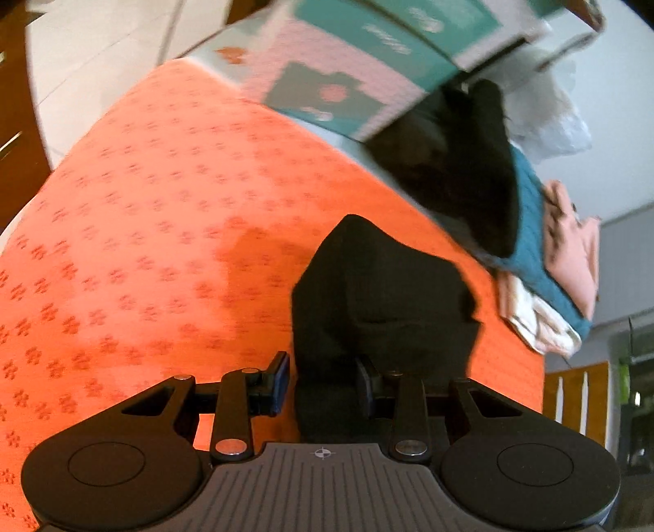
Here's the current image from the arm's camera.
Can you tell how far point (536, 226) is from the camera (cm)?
around 39.4 cm

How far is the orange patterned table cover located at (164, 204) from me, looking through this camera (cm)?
around 18.9 cm

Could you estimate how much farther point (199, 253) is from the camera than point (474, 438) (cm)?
around 13.6 cm

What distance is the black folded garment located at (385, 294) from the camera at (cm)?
around 17.5 cm

